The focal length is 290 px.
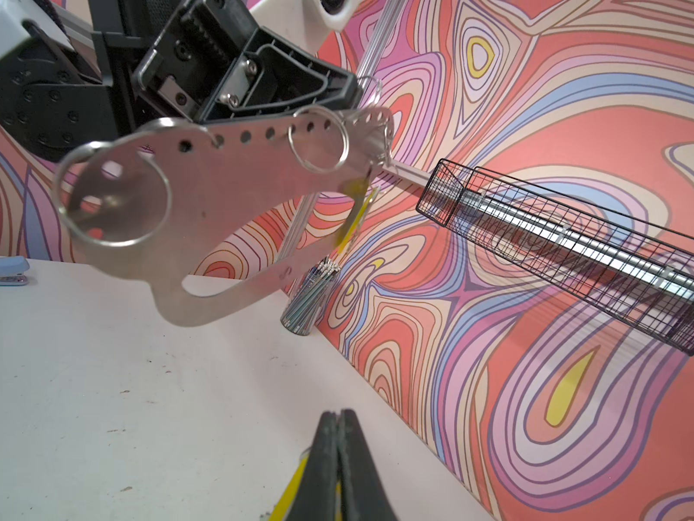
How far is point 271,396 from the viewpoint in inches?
19.59

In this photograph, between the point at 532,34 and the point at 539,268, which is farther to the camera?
the point at 532,34

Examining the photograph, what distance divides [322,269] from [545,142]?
0.52 m

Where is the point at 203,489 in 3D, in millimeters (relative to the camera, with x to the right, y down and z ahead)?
(-162, 241, 320)

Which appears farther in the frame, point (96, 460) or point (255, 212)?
point (96, 460)

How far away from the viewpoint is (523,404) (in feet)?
1.81

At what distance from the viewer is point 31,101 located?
16.8 cm

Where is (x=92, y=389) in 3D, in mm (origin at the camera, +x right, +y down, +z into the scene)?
(-321, 152, 350)

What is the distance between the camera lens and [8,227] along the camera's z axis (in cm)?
49.0

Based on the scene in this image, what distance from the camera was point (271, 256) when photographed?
0.93 metres

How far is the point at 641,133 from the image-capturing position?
517 mm

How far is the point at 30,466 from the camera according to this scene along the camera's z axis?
0.26 meters

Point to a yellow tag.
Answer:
(355, 211)

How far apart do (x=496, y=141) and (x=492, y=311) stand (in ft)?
1.12

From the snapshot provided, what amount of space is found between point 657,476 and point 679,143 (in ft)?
1.55

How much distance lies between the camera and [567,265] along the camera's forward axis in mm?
544

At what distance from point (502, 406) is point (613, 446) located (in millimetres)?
154

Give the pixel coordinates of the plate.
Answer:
[223, 189]

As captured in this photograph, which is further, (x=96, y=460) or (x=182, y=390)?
(x=182, y=390)
